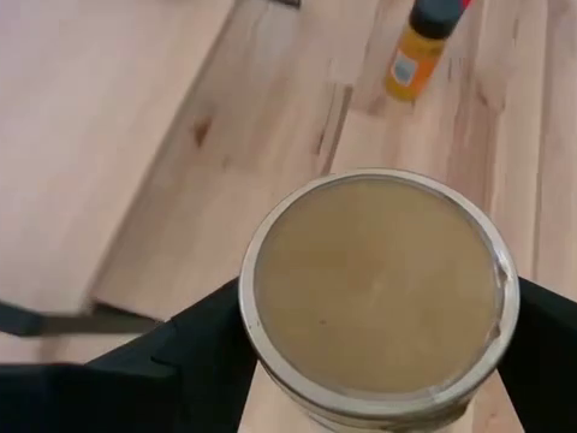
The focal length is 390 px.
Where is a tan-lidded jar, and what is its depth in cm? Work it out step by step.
Location: (380, 300)
Edge pixels: (241, 300), (518, 300)
Apparent size = 518 - 241 = 277 px
Actual size: about 5.7 cm
Depth = focal length * actual size / apparent size = 390 * 5.7 / 277 = 8.0 cm
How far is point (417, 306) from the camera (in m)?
0.079
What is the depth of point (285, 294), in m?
0.081
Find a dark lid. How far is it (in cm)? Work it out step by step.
Location: (436, 24)
Edge pixels: (409, 19), (457, 19)
Apparent size = 457 - 409 = 48 px
Actual size: about 4.3 cm
Depth = focal length * actual size / apparent size = 390 * 4.3 / 48 = 34.9 cm
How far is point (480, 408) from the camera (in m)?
0.344
